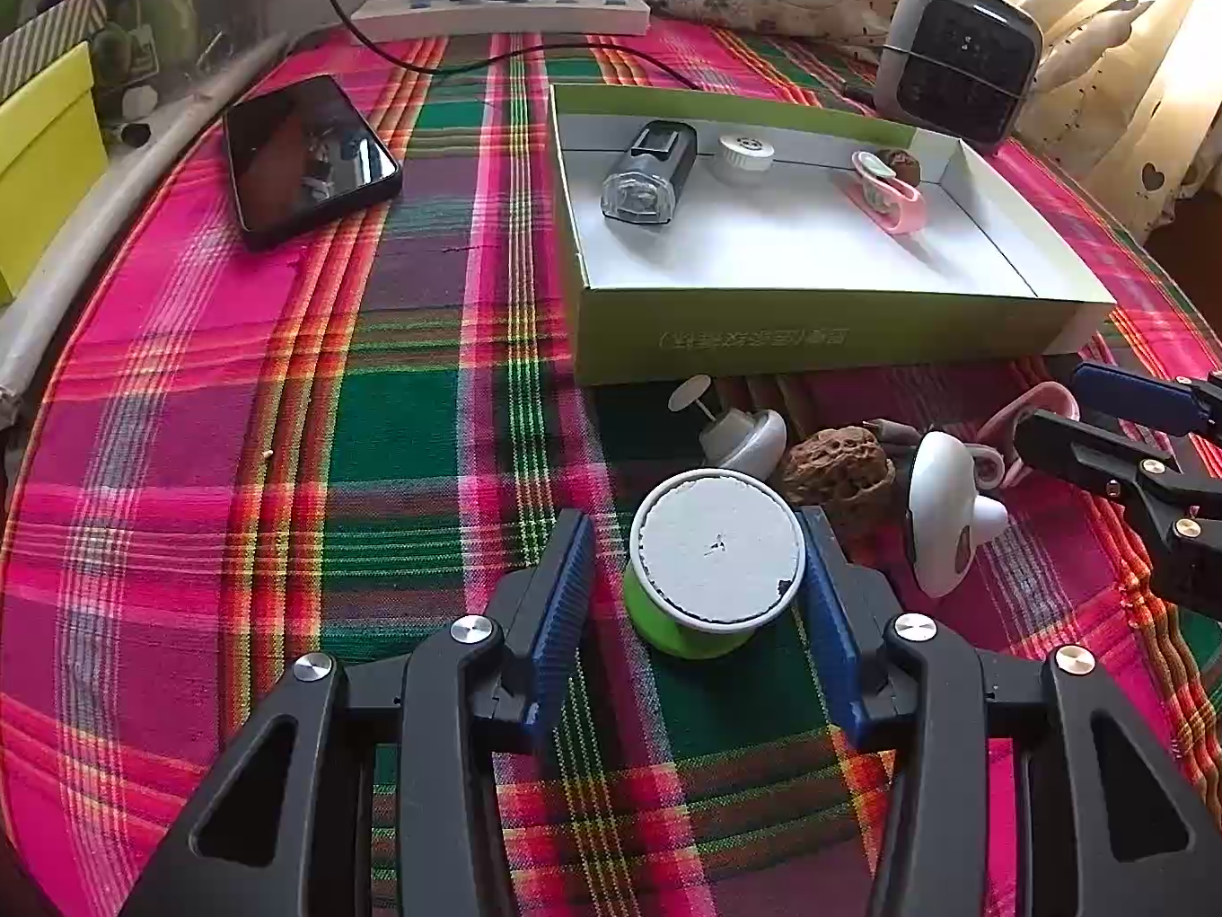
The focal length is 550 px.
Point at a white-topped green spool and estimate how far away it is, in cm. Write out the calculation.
Position in the image: (715, 562)
Opposite edges: (628, 554), (803, 577)
Apparent size = sqrt((803 - 628)**2 + (577 - 554)**2) = 177 px
Physical size ~ 3.3 cm
Distance = focal length * physical size / apparent size = 550 * 3.3 / 177 = 10.3 cm
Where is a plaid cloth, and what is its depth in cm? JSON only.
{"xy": [241, 490], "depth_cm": 11.2}
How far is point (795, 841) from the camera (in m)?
0.089
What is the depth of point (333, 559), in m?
0.110
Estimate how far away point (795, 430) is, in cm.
16.4
